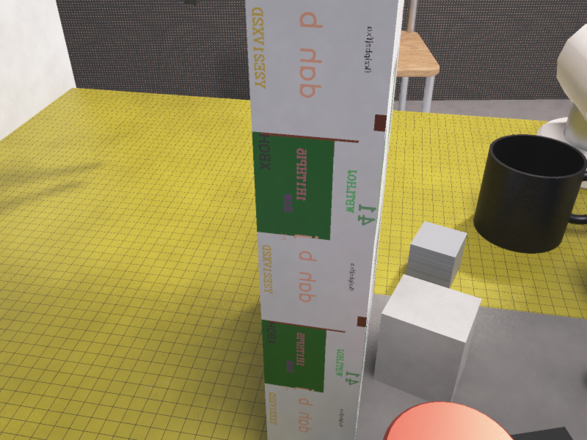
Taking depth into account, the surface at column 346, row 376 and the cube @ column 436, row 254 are 21 cm apart.
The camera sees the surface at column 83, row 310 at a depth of 49 cm.
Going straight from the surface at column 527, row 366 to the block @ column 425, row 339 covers 11 cm.
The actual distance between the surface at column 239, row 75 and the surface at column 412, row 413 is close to 251 cm.
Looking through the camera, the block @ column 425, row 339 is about 38 cm away.
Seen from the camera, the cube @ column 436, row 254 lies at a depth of 49 cm.
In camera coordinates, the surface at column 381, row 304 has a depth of 49 cm.
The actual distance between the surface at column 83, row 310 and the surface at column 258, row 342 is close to 16 cm.
